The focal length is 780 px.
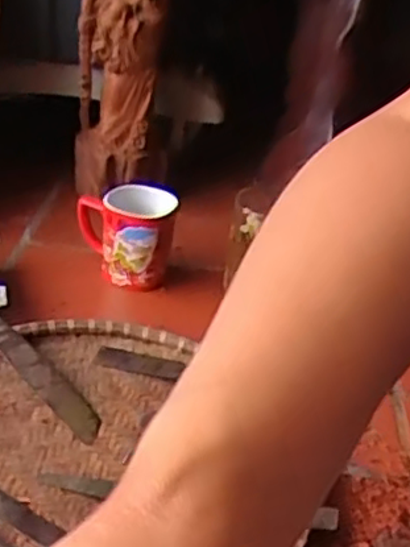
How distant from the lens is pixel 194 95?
991 mm

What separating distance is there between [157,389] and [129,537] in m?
0.523

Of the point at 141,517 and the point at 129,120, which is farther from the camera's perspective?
the point at 129,120

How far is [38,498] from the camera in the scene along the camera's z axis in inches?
22.04

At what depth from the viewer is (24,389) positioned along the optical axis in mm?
653

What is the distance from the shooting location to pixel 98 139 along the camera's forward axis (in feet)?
3.092

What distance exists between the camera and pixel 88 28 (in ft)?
2.978

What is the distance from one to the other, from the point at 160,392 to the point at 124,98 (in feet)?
1.283

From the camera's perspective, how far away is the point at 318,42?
93.7 centimetres

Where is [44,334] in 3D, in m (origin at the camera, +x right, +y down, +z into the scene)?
(-0.147, 0.055, 0.710)

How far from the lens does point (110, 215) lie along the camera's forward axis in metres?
0.787

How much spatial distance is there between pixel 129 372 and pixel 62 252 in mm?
223

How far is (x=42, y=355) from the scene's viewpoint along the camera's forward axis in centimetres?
68.8

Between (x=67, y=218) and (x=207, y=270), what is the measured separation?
19.4cm

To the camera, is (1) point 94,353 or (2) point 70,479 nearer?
(2) point 70,479

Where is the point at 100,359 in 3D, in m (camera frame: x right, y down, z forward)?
(-0.095, 0.078, 0.705)

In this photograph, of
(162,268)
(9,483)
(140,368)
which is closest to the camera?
(9,483)

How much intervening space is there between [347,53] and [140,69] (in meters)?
0.242

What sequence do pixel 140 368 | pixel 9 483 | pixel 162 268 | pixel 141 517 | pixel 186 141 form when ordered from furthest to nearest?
pixel 186 141 → pixel 162 268 → pixel 140 368 → pixel 9 483 → pixel 141 517

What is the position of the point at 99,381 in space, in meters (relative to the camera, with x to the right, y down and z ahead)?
(-0.092, 0.095, 0.679)

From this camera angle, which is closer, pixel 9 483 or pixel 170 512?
pixel 170 512

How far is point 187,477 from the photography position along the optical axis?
0.543 ft

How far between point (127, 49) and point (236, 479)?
0.770 metres
